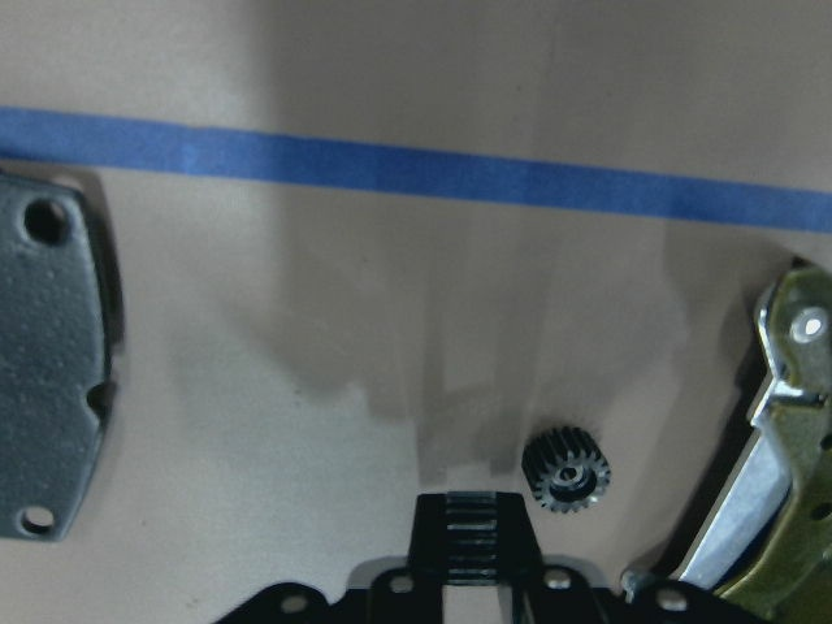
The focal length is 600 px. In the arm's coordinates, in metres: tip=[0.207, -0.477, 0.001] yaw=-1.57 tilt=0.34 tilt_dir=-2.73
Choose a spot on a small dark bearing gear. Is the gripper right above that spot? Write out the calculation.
Small dark bearing gear: at (564, 464)
Spot straight below the gripper: (459, 506)
Error right in the picture ≈ 0.025 m
Error up in the picture ≈ 0.020 m
Picture right, in the arm's axes = (cos(yaw), sin(yaw)) = (cos(-1.57), sin(-1.57)) = (0.001, -1.000)
Picture up, in the arm's axes = (-sin(yaw), cos(yaw)) = (1.000, 0.001)
Move = error right · picture right + error up · picture up = 0.025 · (0.001, -1.000) + 0.020 · (1.000, 0.001) = (0.020, -0.025) m
Goal = tip + move = (0.207, -0.477) + (0.020, -0.025) = (0.227, -0.502) m
Length of the move = √(0.020² + (-0.025)²) = 0.032 m
Lined up (within 0.02 m)? 0.032 ≥ 0.02, so no
